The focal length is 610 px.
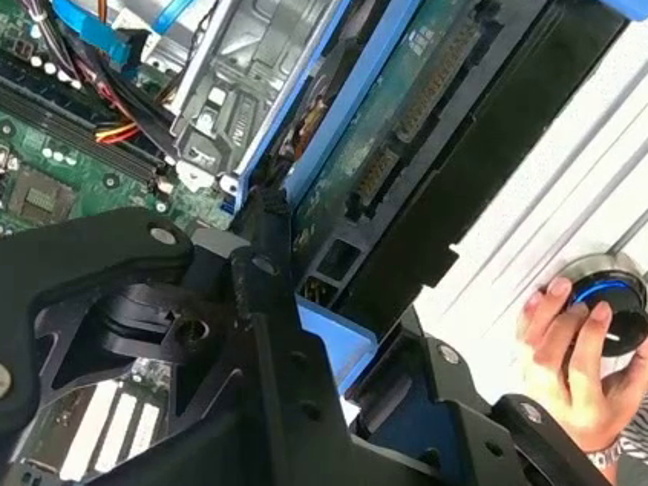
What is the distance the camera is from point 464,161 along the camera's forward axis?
11.4 cm

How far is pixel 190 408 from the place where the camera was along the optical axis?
0.335ft

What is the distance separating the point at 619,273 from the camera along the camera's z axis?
0.47 m

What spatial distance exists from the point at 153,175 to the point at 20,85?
0.317 ft

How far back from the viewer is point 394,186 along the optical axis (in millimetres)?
118

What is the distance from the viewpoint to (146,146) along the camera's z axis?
1.278 ft

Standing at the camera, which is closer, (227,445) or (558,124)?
(227,445)

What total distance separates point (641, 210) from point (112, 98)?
377 mm

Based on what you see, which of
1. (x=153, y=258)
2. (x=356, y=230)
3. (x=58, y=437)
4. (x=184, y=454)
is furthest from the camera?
(x=58, y=437)

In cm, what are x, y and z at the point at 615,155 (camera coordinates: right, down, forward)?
(20.3, -6.0, 44.4)

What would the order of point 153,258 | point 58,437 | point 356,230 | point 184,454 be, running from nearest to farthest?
point 184,454, point 153,258, point 356,230, point 58,437

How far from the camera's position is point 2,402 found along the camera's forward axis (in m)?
0.06

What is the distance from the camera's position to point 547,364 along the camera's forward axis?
441mm

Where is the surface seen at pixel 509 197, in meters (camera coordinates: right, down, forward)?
(0.134, -0.033, 0.456)

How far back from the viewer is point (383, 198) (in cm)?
12.0

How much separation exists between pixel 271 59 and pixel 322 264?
0.15 m

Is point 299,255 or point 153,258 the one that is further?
point 299,255

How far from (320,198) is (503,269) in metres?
0.37

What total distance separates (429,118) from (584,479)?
68 mm

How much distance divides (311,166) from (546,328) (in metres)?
0.36

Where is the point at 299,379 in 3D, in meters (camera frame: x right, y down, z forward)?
(-0.003, 0.019, 0.084)

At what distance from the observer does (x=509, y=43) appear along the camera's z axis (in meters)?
0.10

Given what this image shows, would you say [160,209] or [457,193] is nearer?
[457,193]
